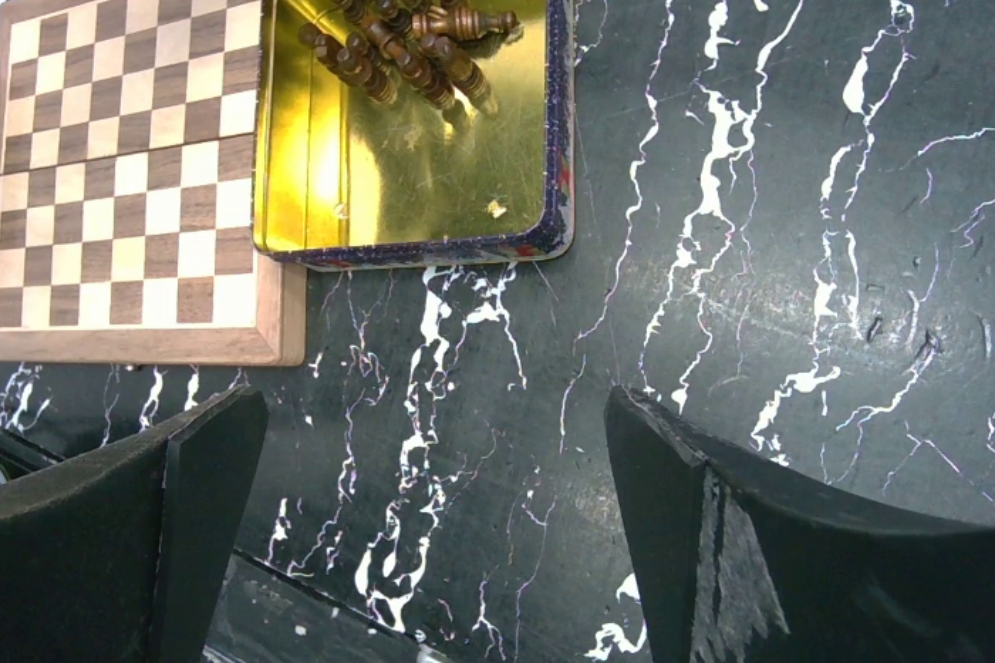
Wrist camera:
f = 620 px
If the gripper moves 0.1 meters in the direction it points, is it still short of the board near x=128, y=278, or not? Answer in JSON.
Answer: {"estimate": true}
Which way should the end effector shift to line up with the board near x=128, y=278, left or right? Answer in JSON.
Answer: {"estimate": "left"}
